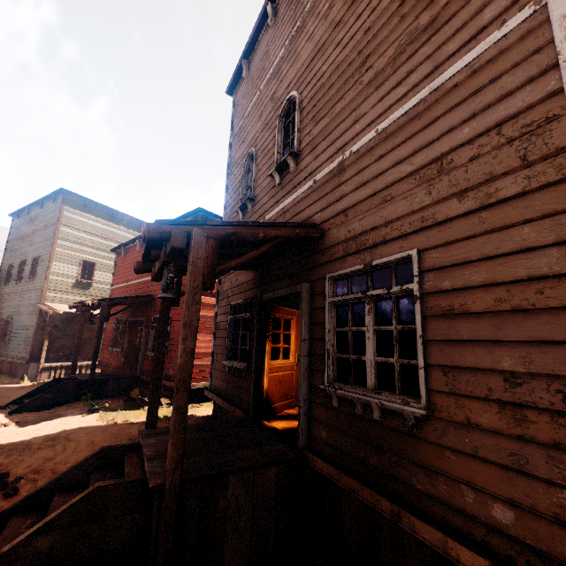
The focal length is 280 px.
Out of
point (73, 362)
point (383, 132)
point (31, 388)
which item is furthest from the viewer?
point (31, 388)

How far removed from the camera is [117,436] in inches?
247

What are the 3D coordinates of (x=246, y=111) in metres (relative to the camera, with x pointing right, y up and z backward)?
(-1.10, 5.12, -8.46)

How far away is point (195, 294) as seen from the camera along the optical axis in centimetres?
313

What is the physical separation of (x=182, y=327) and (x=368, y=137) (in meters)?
3.24

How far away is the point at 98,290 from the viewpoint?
1864 centimetres

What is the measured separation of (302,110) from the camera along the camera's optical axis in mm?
5316

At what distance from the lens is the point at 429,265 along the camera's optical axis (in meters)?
2.65

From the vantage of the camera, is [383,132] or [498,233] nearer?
[498,233]

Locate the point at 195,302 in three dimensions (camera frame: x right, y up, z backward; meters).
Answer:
(-0.96, -0.22, -3.12)

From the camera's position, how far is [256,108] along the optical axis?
772 centimetres

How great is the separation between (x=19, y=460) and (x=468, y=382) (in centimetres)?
746

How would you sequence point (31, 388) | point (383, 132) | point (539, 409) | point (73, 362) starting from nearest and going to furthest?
1. point (539, 409)
2. point (383, 132)
3. point (73, 362)
4. point (31, 388)

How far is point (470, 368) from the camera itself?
2238 mm

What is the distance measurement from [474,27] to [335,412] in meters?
4.18

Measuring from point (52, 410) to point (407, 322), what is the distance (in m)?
10.8

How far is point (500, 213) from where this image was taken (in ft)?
7.20

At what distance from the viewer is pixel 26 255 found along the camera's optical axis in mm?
18516

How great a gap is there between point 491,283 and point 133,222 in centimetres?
2323

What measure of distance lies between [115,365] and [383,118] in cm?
1436

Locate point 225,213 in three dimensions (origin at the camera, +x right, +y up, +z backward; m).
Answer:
(-1.84, 2.21, -9.01)

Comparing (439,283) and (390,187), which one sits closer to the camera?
(439,283)
